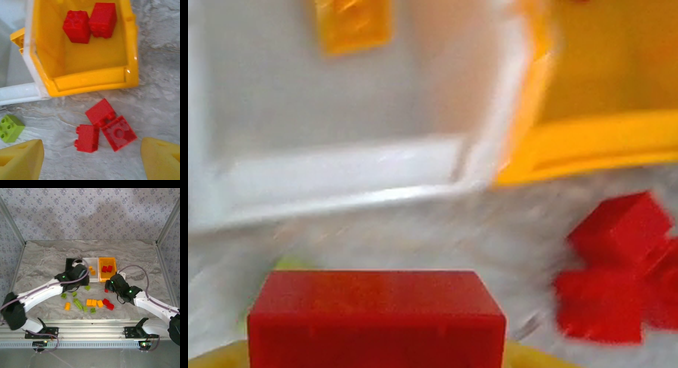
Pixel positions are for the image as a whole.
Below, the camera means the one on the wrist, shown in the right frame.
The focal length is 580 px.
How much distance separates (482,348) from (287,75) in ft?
0.674

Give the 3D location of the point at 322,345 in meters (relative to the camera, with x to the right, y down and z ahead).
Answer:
(-0.012, 0.018, 0.063)

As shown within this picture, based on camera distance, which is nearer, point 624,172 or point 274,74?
point 274,74

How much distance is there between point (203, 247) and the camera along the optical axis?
0.743ft

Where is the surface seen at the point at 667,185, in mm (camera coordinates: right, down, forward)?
(119, 0, 314)

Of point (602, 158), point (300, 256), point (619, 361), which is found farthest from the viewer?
point (619, 361)

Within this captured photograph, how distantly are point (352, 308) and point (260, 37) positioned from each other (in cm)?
20.8

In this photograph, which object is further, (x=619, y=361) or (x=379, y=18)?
(x=619, y=361)

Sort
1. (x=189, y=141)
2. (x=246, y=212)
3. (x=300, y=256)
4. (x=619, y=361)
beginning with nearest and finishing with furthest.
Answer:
1. (x=189, y=141)
2. (x=246, y=212)
3. (x=300, y=256)
4. (x=619, y=361)

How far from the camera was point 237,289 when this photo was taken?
22.9 cm

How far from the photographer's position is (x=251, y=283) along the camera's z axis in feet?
0.759

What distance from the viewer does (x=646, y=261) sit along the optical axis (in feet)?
0.894

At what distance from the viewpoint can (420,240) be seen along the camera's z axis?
26.1cm

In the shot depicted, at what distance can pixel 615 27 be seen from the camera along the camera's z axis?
12.40 inches

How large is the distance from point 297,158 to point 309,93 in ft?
0.191

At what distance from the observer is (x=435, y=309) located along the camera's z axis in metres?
0.065

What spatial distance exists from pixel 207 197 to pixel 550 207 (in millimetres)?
163

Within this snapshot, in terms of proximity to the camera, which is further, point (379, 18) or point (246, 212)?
point (379, 18)

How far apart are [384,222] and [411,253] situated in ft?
0.059

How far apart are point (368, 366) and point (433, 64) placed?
0.204m

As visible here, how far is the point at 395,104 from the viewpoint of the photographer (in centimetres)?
26.5

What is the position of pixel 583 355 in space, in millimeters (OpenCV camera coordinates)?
(68, 79, 281)

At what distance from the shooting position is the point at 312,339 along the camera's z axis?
0.205 feet
